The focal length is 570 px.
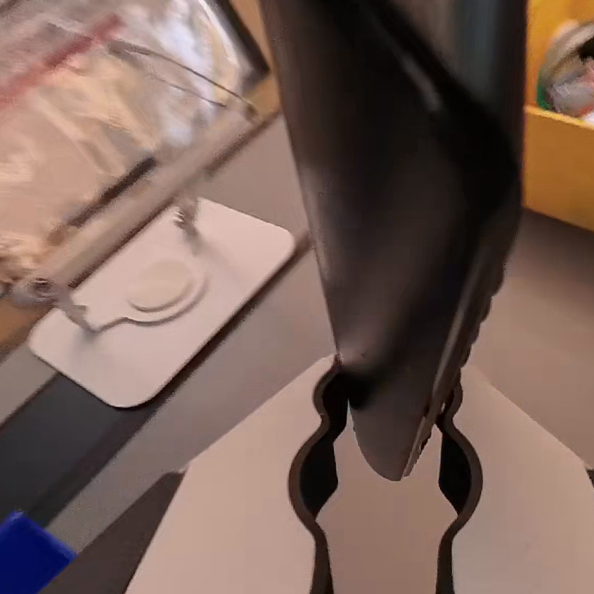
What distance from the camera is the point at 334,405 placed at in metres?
0.118

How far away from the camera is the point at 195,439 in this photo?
0.442m

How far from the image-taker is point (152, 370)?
0.501 meters

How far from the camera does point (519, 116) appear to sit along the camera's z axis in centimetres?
5.1

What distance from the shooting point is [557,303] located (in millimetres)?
424

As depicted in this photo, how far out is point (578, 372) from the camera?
0.376 meters

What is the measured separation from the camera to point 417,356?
76 millimetres
